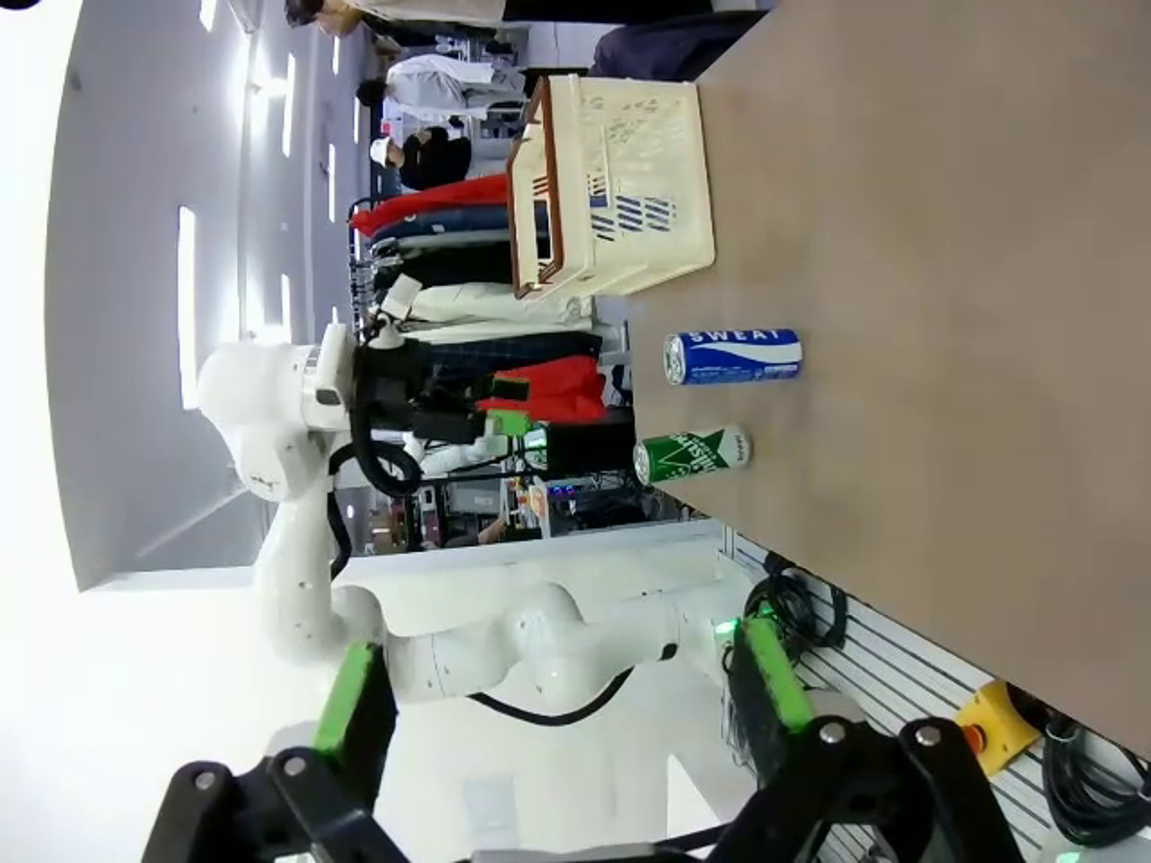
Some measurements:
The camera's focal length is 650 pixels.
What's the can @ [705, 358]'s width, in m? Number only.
0.049

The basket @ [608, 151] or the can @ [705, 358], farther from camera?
basket

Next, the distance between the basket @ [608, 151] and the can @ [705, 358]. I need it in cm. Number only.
31.8

